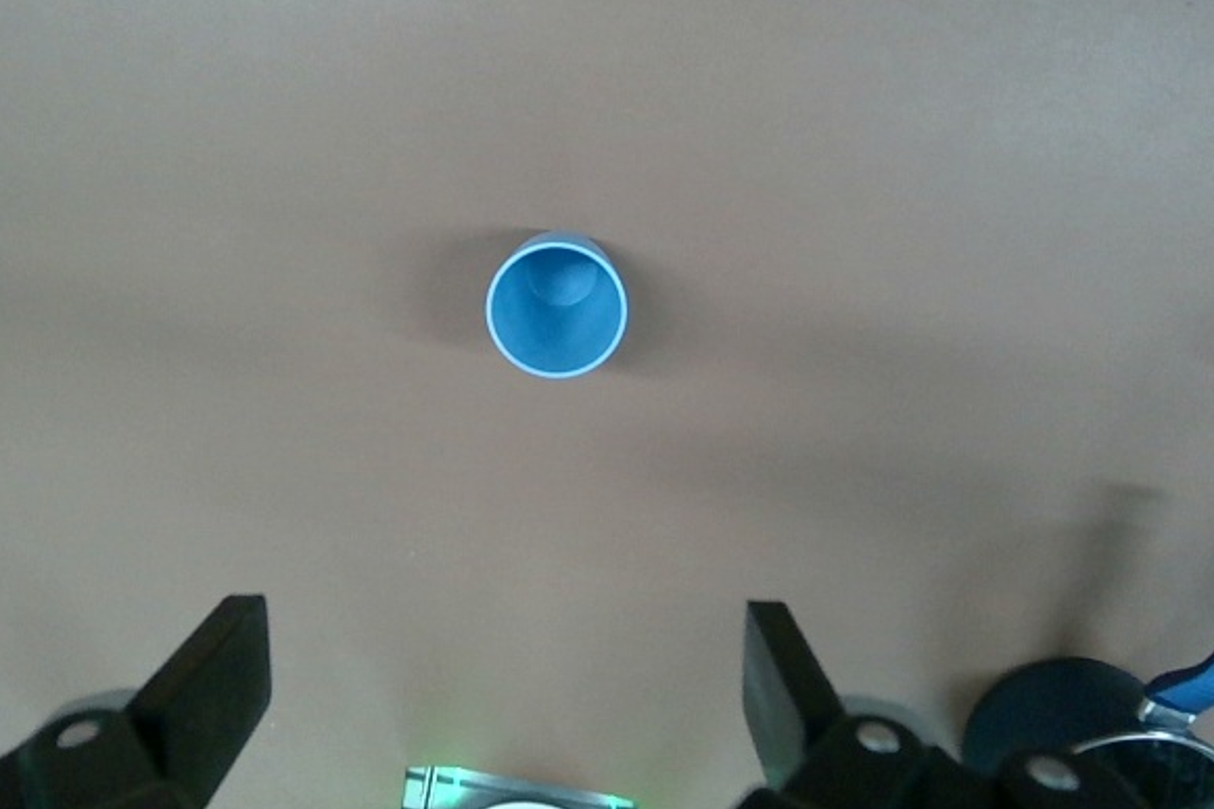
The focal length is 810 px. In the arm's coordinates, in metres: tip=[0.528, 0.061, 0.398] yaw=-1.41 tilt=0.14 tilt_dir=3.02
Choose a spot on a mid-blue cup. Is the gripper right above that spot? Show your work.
Mid-blue cup: at (556, 306)
Spot straight below the gripper: (567, 268)
Gap right in the picture ≈ -0.008 m
Gap up in the picture ≈ -0.025 m
Picture right, in the arm's axes = (cos(yaw), sin(yaw)) = (cos(-1.41), sin(-1.41)) = (0.160, -0.987)
Picture up, in the arm's axes = (-sin(yaw), cos(yaw)) = (0.987, 0.160)
Move = gap right × picture right + gap up × picture up = -0.008 × (0.160, -0.987) + (-0.025) × (0.987, 0.160) = (-0.026, 0.004) m
Target = tip + move = (0.528, 0.061) + (-0.026, 0.004) = (0.502, 0.065) m
Distance to move = √((-0.026)² + 0.004²) = 0.026 m
Lined up (within 0.02 m)? 0.026 ≥ 0.02, so no
